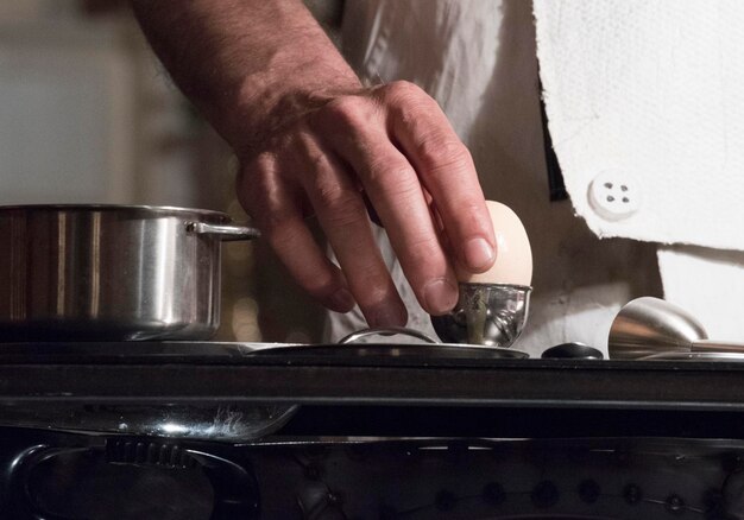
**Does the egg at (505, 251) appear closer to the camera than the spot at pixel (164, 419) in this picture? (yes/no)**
No

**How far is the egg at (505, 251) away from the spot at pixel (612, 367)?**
20.7 cm

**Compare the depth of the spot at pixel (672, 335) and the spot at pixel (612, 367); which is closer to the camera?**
The spot at pixel (612, 367)

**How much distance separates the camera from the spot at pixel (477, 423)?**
73.4 cm

